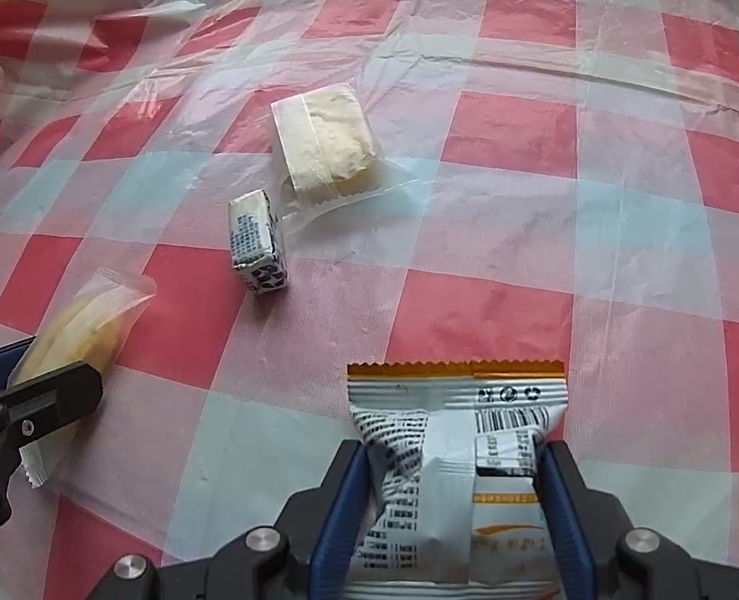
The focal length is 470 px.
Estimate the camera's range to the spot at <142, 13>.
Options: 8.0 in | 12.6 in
12.6 in
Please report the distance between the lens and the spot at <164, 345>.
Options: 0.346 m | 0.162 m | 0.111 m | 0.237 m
0.162 m
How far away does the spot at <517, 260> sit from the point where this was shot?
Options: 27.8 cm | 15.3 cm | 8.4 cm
15.3 cm
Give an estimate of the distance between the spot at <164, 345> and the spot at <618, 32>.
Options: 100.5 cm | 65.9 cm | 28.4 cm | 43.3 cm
28.4 cm
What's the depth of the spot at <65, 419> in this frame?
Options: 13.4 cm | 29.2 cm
13.4 cm
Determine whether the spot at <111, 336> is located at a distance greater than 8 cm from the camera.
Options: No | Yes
Yes
